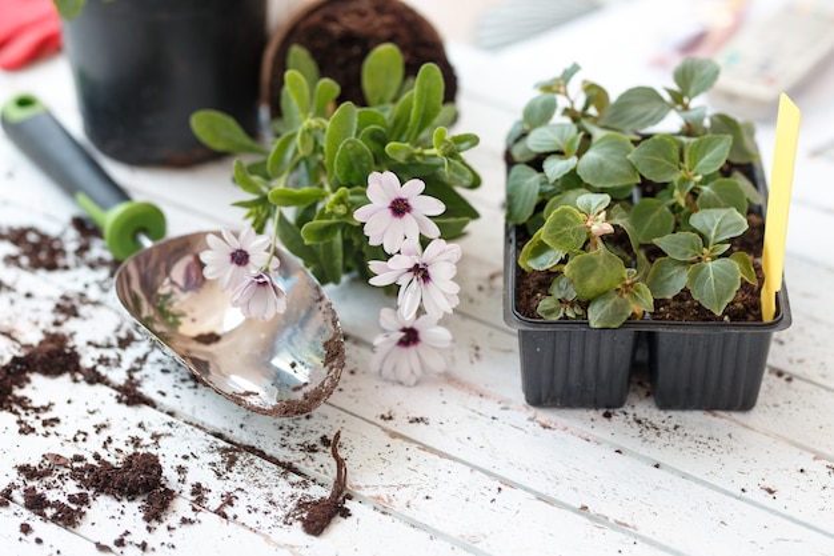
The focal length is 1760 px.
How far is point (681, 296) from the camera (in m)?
0.854
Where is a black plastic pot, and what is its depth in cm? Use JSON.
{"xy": [613, 355], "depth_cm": 84.9}
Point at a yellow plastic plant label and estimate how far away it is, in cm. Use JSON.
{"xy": [778, 203], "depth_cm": 82.3}
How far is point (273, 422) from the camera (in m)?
0.871
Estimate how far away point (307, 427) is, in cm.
86.9
